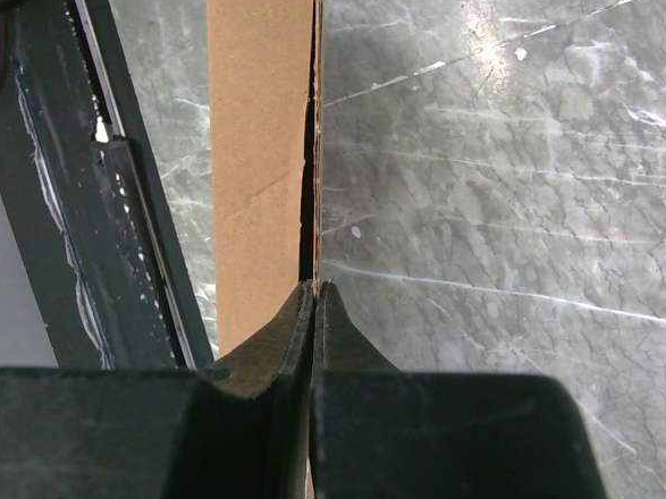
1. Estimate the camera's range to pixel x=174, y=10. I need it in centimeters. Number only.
30.3
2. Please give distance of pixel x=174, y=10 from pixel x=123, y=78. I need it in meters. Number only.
0.064
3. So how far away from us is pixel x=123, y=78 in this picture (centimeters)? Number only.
32.6
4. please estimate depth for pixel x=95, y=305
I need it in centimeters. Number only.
36.0
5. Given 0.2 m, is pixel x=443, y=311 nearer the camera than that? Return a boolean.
false
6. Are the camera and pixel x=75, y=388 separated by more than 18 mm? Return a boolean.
true
